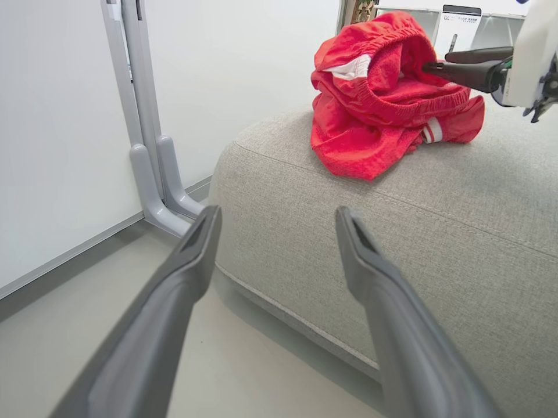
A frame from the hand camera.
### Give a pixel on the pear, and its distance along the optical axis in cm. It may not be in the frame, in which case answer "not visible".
not visible

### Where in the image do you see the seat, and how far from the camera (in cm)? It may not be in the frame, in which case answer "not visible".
column 479, row 220, 26.6 cm

